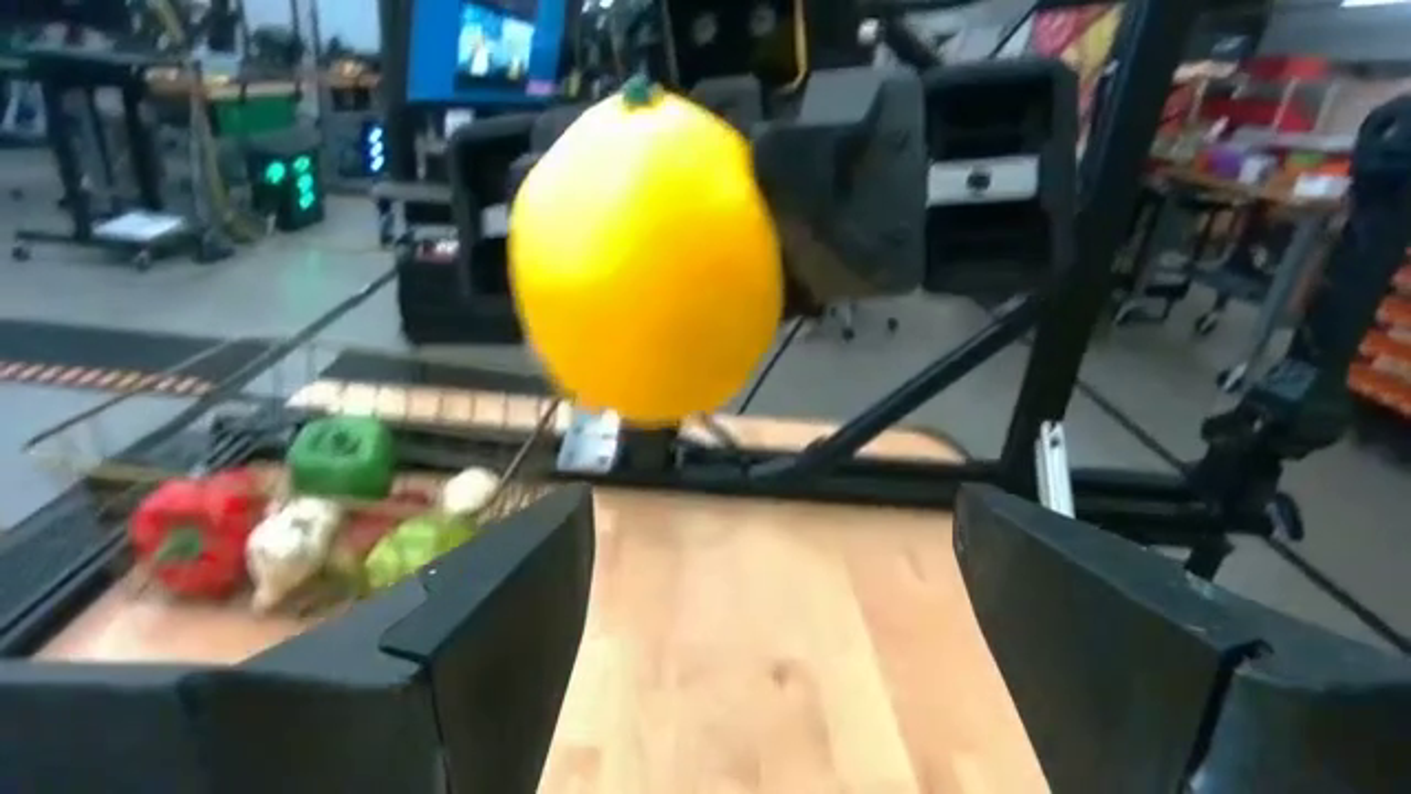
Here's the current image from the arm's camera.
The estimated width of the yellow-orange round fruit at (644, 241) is 5 cm.
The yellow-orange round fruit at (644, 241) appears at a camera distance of 12 cm.
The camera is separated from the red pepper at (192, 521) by 47 cm.
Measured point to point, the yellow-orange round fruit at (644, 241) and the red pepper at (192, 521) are 49 cm apart.
